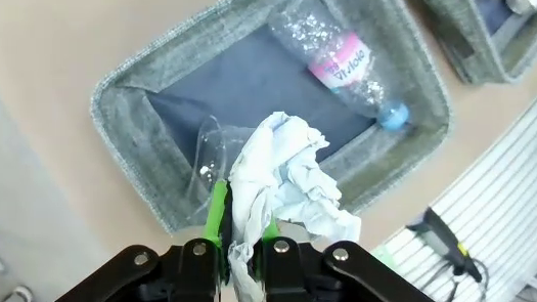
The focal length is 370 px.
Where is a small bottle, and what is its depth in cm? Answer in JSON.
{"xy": [337, 56], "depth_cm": 32.2}
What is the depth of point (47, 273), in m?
1.263
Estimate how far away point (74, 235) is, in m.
1.257
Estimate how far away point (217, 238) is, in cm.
12.0
